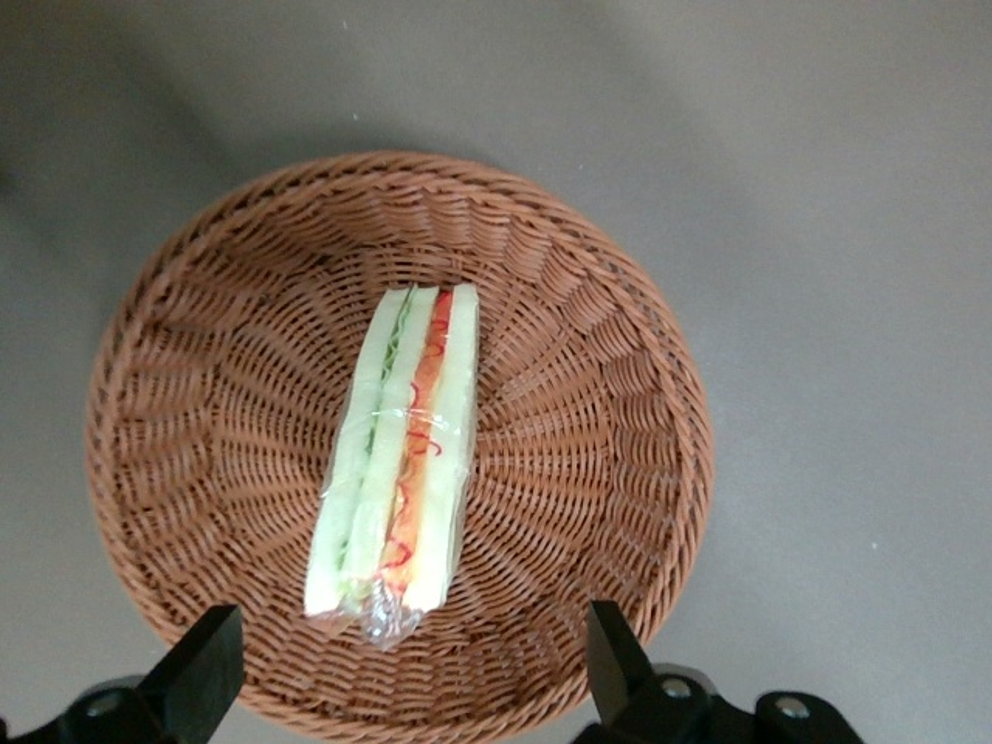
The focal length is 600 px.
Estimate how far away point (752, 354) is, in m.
0.32
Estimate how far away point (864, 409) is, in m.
0.33
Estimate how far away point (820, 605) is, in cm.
35.1
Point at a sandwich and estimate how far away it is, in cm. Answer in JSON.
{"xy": [394, 464], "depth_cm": 22.9}
